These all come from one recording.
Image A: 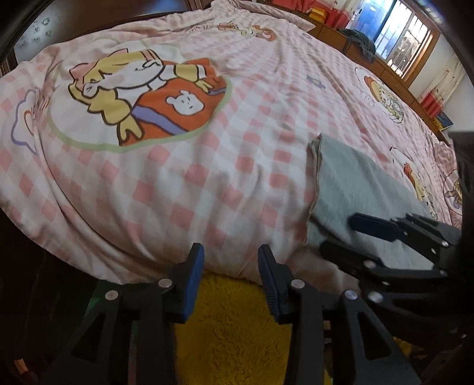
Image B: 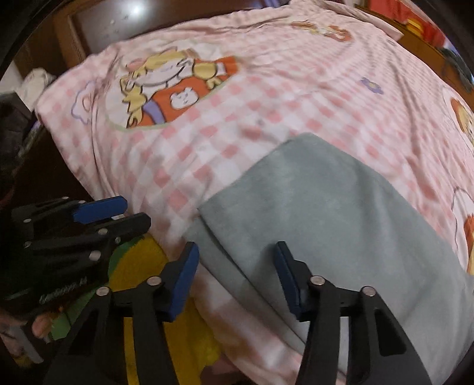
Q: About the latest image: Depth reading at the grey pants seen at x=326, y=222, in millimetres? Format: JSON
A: {"estimate_mm": 131}
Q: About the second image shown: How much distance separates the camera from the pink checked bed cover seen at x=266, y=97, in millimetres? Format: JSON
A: {"estimate_mm": 202}
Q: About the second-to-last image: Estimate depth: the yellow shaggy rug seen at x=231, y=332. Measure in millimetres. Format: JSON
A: {"estimate_mm": 128}
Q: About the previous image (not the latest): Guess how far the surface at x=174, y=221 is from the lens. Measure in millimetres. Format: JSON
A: {"estimate_mm": 137}
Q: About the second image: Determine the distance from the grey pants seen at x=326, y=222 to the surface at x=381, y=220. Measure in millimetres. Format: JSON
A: {"estimate_mm": 58}
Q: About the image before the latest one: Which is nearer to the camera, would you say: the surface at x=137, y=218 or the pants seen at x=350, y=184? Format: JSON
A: {"estimate": "surface at x=137, y=218"}
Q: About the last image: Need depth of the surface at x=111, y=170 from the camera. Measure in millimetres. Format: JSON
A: {"estimate_mm": 200}
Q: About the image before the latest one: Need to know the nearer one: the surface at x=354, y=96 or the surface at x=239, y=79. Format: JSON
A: {"estimate": "surface at x=239, y=79"}
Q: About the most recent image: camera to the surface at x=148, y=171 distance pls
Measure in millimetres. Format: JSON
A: {"estimate_mm": 174}
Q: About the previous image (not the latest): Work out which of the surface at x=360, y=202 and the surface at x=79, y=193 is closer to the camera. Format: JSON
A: {"estimate": "surface at x=79, y=193"}
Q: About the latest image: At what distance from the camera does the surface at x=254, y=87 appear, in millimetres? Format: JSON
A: {"estimate_mm": 210}
